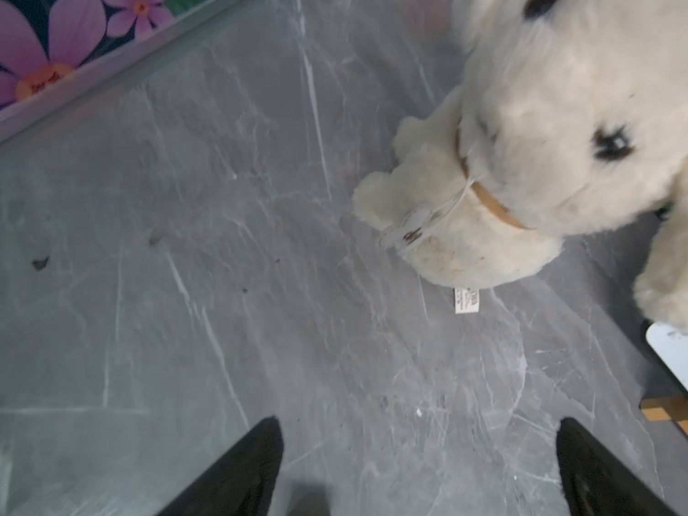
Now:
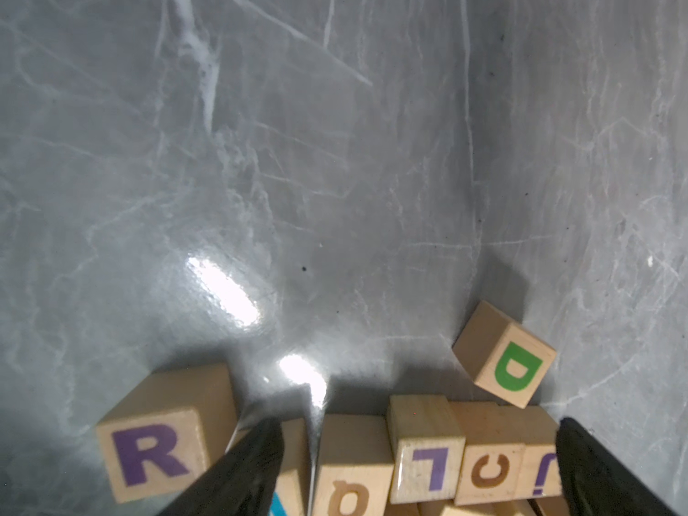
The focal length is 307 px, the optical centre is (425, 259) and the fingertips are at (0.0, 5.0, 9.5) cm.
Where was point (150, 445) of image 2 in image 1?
out of view
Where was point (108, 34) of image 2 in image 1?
out of view
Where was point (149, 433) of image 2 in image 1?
out of view
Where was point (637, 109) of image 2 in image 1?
[362, 327]
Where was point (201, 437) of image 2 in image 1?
out of view
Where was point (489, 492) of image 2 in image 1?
out of view
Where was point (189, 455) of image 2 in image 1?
out of view
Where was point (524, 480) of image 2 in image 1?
out of view
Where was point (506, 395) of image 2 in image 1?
out of view
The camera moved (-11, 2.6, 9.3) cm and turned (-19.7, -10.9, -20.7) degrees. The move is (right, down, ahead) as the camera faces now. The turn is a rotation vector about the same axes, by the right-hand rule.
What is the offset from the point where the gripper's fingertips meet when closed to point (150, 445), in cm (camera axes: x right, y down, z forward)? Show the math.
Match in image 1: out of view, so can't triangulate
Estimated depth ≈ 10.4 cm
Right of the camera ≈ -9.3 cm
Down from the camera ≈ 5.9 cm
From the fingertips = (right, down, depth) - fingertips = (-9.3, 5.9, 10.4) - (0.0, 5.0, 9.5) = (-9.3, 0.9, 0.9) cm
Between the fingers? no
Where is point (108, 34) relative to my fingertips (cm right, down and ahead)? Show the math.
Match in image 1: out of view, so can't triangulate
Estimated depth ≈ 10.2 cm
Right of the camera ≈ -10.5 cm
Down from the camera ≈ -7.1 cm
From the fingertips = (right, down, depth) - fingertips = (-10.5, -7.1, 10.2) - (0.0, 5.0, 9.5) = (-10.5, -12.1, 0.7) cm
Between the fingers? no
